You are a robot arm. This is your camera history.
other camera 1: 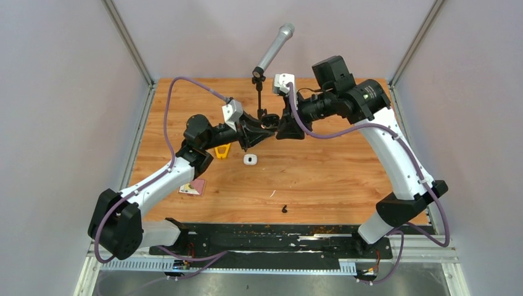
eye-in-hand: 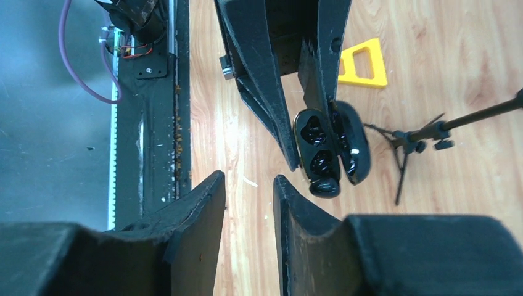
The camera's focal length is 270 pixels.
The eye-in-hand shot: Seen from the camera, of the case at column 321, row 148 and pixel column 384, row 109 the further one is pixel column 384, row 109.
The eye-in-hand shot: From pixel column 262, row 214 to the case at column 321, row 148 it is 34.6 centimeters.
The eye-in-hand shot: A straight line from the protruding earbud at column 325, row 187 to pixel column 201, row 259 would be 9.2 centimeters long.
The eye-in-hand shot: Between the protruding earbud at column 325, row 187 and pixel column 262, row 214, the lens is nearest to the protruding earbud at column 325, row 187.
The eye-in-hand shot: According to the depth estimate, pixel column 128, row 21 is 43.8 centimeters from the camera.
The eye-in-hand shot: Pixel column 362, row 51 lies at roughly 51.7 centimeters from the camera.
